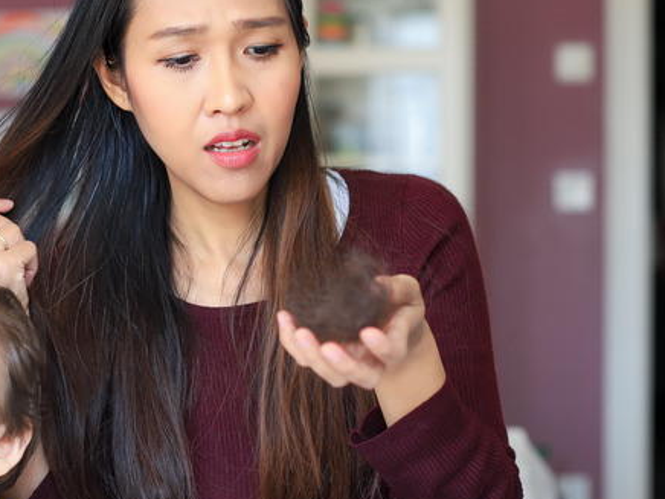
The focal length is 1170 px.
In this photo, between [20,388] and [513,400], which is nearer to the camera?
[20,388]

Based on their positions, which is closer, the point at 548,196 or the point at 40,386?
the point at 40,386

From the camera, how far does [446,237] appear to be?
140 cm

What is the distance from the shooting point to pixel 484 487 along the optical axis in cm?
116

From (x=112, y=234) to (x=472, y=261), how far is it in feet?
1.52

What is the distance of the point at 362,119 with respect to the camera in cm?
402

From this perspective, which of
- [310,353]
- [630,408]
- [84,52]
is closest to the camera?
[310,353]

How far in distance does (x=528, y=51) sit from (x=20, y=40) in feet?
5.76

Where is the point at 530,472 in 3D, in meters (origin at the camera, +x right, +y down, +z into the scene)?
(0.37, 0.42, 2.24)

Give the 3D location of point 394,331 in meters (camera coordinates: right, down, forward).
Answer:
(0.05, 0.07, 0.95)

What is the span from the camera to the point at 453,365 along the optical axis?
4.30 feet

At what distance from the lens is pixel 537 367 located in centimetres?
409

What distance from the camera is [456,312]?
1348 mm

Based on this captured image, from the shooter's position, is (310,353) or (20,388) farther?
(20,388)

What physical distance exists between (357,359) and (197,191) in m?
0.45

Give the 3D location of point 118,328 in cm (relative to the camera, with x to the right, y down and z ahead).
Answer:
(-26, 10, 142)

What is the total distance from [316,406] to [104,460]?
0.27m

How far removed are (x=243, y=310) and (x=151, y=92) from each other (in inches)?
11.5

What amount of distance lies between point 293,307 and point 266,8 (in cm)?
48

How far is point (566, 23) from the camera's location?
403cm

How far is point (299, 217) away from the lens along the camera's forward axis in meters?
1.42

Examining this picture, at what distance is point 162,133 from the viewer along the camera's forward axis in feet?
4.30

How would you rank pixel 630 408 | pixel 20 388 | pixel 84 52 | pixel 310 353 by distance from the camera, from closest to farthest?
pixel 310 353 < pixel 20 388 < pixel 84 52 < pixel 630 408
